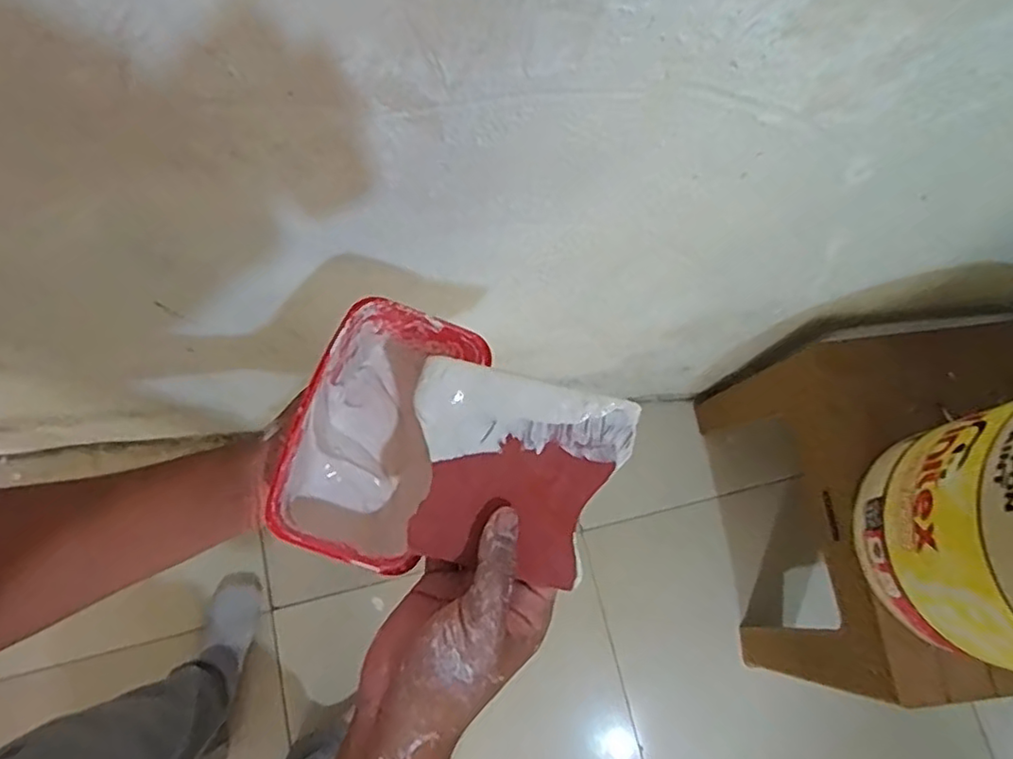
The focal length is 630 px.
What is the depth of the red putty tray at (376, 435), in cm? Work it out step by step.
Edges: (419, 311), (330, 558)
Physical size ≈ 17.2 cm
Size in pixels = sqrt((419 - 330)^2 + (558 - 311)^2) = 263 px
Depth = focal length * physical size / size in pixels = 630 * 17.2 / 263 = 41.2 cm
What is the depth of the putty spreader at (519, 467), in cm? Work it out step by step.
Edges: (413, 402), (631, 455)
Physical size ≈ 12.4 cm
Size in pixels = sqrt((631 - 413)^2 + (455 - 402)^2) = 224 px
Depth = focal length * physical size / size in pixels = 630 * 12.4 / 224 = 34.9 cm
